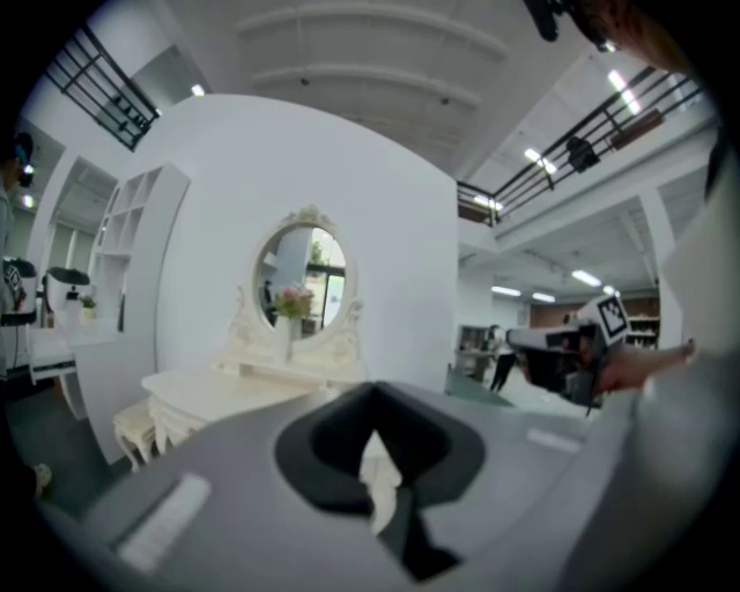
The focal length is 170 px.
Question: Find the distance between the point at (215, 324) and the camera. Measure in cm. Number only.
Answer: 74.0

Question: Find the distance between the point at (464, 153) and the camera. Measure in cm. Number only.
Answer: 329.5

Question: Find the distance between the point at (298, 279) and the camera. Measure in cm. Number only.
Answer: 83.3

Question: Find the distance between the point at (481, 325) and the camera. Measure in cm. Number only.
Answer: 383.5

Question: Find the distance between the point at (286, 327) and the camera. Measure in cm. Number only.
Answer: 68.6

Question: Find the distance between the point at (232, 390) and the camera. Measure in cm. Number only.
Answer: 51.9

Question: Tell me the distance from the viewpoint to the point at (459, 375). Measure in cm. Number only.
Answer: 335.7

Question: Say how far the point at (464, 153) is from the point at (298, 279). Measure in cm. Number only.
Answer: 502.2

